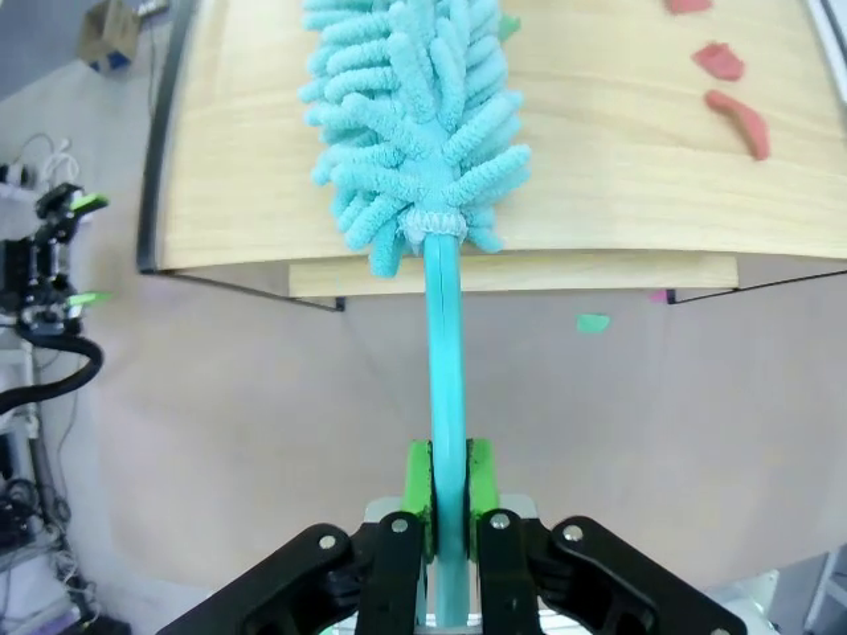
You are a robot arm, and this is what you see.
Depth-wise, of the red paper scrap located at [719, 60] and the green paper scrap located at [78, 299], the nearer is the red paper scrap.
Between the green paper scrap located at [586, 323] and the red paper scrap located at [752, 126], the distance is 357 millimetres.
